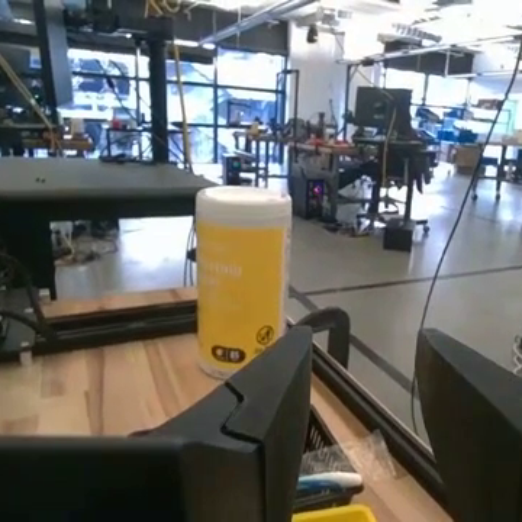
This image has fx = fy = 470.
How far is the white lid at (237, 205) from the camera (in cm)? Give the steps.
True size ≈ 10.1 cm
Edge pixels: (196, 205), (290, 205)
Size in pixels = 290 - 196 = 94 px
Depth = focal length * true size / size in pixels = 470 * 10.1 / 94 = 50.5 cm
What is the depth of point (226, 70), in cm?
516.8
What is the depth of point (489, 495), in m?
0.071
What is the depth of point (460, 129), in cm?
531.1
